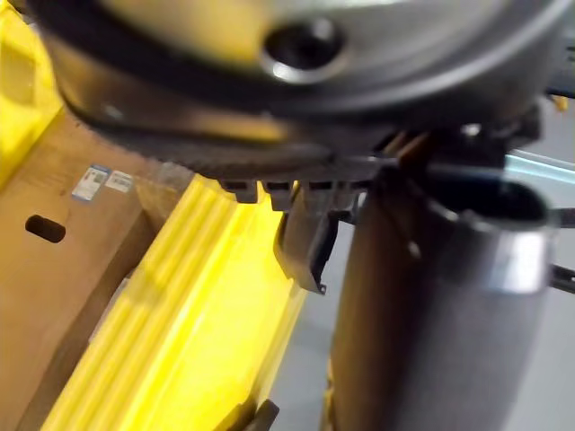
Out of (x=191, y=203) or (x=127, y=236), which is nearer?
(x=191, y=203)

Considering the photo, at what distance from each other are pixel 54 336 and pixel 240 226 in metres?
0.362

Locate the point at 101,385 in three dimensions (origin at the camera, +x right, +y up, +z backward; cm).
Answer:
(-11.2, -8.7, -15.3)

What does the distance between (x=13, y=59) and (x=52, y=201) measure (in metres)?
0.244

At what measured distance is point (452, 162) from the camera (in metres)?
0.052

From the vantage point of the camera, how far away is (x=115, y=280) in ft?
1.233

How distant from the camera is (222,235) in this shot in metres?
0.176

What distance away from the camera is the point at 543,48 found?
0.137ft

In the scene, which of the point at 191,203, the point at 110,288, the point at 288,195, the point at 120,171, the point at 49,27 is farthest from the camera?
the point at 120,171

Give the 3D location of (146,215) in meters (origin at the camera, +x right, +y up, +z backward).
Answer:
(-0.223, 0.024, -0.395)

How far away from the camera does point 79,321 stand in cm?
35.1

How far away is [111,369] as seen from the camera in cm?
15.5

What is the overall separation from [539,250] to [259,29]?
0.054 metres

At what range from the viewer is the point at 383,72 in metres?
0.043

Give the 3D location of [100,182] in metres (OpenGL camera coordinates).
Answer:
(-0.310, 0.078, -0.420)

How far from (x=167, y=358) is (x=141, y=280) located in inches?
2.01

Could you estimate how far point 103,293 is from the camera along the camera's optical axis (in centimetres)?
36.5

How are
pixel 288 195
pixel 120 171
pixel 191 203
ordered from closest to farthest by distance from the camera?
pixel 288 195 < pixel 191 203 < pixel 120 171

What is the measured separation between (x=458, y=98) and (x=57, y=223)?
1.765 feet

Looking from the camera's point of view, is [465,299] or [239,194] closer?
[465,299]

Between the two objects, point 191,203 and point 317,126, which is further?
point 191,203

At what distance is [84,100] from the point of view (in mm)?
47

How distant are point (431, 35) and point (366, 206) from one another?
0.034 m
